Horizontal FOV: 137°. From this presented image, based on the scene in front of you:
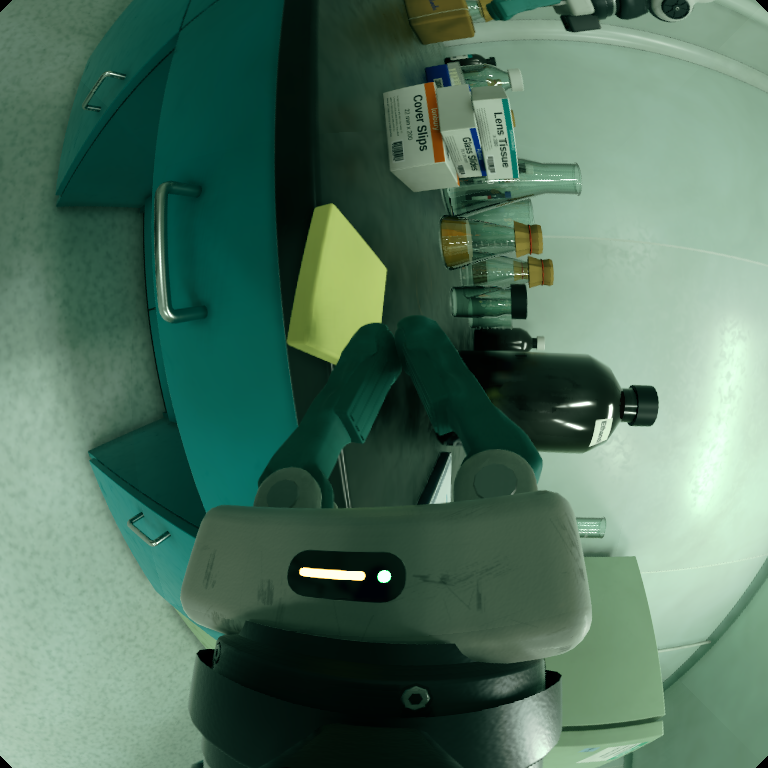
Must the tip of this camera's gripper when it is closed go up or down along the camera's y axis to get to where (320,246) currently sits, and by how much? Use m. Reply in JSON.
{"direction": "up", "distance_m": 0.047}

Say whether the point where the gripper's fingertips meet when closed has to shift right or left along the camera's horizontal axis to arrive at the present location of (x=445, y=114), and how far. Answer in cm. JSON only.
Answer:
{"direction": "right", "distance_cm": 4.5}

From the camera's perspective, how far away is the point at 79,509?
1.704ft

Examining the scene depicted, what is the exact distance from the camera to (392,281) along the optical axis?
25.1 centimetres

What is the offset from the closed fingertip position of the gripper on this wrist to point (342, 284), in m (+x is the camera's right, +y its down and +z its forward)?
(-0.027, -0.034, 0.034)

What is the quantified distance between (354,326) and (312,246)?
49 millimetres

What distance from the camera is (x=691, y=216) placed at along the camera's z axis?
1.684 feet

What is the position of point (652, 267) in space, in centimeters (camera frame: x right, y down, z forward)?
(72.5, -31.5, 61.6)

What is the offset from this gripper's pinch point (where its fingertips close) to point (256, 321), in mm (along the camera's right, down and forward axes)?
(-87, -24, 71)

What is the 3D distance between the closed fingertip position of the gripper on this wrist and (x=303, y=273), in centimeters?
5.7

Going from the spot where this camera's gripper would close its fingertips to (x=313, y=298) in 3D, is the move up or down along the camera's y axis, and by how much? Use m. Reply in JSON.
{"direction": "up", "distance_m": 0.021}

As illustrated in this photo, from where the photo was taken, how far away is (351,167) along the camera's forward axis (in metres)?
0.177

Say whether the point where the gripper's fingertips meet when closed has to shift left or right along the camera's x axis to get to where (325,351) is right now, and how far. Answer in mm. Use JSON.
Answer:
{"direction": "left", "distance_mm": 33}

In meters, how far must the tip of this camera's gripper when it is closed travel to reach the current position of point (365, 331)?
0.018

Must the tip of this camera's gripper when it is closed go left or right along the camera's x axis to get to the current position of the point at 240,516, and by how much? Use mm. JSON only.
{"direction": "left", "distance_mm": 33}

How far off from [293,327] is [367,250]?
7.6 centimetres

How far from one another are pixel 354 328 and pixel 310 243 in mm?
51

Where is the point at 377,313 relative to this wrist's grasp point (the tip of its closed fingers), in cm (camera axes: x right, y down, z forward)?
(-1.0, -2.8, 7.5)

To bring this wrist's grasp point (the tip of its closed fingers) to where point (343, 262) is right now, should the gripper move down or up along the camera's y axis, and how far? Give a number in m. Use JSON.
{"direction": "up", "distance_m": 0.045}

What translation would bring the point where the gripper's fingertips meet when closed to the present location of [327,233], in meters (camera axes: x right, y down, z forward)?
(-0.032, -0.055, 0.018)
